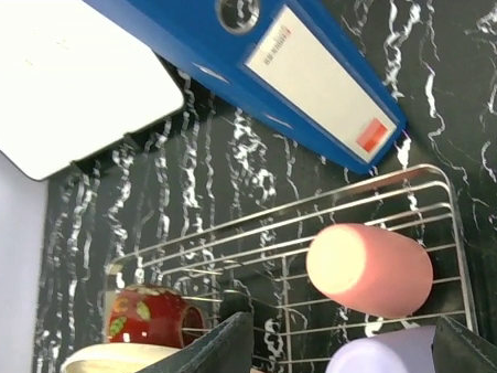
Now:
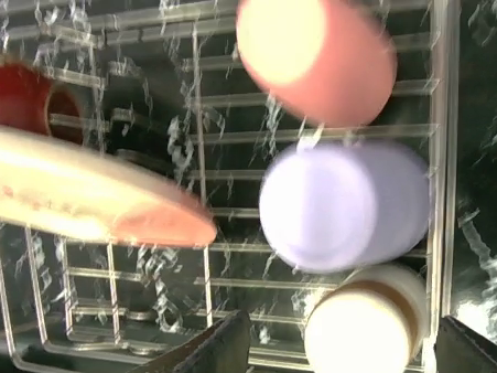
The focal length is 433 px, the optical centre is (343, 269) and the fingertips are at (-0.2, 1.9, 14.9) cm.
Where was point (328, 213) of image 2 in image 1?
out of view
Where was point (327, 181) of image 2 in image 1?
[371, 361]
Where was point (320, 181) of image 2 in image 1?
[365, 365]
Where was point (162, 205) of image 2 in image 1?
out of view
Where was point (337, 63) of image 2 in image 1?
[377, 276]
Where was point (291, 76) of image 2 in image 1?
[345, 287]
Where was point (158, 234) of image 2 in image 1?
out of view
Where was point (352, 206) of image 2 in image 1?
out of view
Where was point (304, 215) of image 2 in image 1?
out of view
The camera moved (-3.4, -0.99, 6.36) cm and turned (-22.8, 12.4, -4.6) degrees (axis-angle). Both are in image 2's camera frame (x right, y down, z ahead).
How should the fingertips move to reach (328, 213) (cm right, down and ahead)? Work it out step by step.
Match in image 1: out of view, so can't triangulate
Estimated depth ~ 20.5 cm
Right of the camera = (x - centre x) * depth / focal length = (328 - 343) * 20.5 / 433 = -0.7 cm
Down from the camera = (y - centre y) * depth / focal length = (213 - 269) * 20.5 / 433 = -2.7 cm
From the fingertips = (right, down, depth) - fingertips = (-0.7, -2.7, 20.5) - (-0.2, 1.9, 14.9) = (-0.5, -4.6, 5.6) cm
Between the fingers? no
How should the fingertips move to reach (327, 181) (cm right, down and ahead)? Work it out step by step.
Match in image 1: (371, 361)
Lens distortion: small
Without the rotation = (371, 361) rotated by (22.8, -12.4, 4.6) degrees = (275, 184)
Parallax in x = 275 - 327 = -52 px
Pixels from centre = 275 - 343 = -68 px
Depth = (focal length * move right - pixels from centre * move ahead) / parallax = (433 * (-3.4) - (-68) * 6.36) / (-52) = (-1472.2 - (-432.48)) / (-52) = -1039.72 / (-52) = 20.0 cm
Right of the camera = (x - centre x) * depth / focal length = (327 - 343) * 20.0 / 433 = -0.7 cm
Down from the camera = (y - centre y) * depth / focal length = (181 - 269) * 20.0 / 433 = -4.1 cm
From the fingertips = (right, down, depth) - fingertips = (-0.7, -4.1, 20.0) - (-0.2, 1.9, 14.9) = (-0.5, -6.0, 5.1) cm
Between the fingers? no
